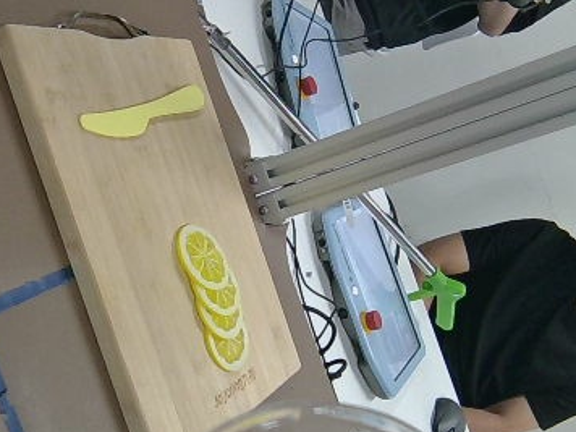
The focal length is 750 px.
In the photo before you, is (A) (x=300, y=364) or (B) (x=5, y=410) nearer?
(B) (x=5, y=410)

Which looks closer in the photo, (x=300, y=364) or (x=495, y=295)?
(x=300, y=364)

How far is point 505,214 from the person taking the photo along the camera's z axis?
2.583 meters

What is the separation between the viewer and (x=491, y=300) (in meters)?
1.674

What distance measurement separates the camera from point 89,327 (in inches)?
19.87

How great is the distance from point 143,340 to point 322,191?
0.265m

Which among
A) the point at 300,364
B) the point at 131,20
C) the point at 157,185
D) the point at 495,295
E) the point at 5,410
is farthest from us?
the point at 495,295

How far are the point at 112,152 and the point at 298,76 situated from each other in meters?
0.628

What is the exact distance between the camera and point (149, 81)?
0.624m

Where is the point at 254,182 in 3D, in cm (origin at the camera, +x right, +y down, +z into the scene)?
(-3.3, -3.4, 74.7)

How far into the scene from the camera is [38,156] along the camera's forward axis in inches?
19.74

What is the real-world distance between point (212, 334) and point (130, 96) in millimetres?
201

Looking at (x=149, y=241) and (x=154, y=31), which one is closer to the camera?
(x=149, y=241)

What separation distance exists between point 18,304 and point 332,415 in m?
0.339

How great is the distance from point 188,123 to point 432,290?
2.487 feet

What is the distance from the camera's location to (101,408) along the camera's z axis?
19.39 inches

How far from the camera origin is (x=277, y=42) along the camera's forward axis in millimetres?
1146

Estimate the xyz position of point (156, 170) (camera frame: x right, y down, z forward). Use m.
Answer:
(-0.106, -0.036, 0.597)

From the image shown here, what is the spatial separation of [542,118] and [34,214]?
413 mm

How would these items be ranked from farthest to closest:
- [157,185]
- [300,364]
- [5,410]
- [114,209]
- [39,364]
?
[300,364], [157,185], [114,209], [39,364], [5,410]

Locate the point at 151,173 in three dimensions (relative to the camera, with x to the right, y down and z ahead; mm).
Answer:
(-108, -33, 589)

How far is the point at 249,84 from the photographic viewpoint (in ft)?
3.443

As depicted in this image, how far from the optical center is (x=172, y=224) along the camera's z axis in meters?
0.596
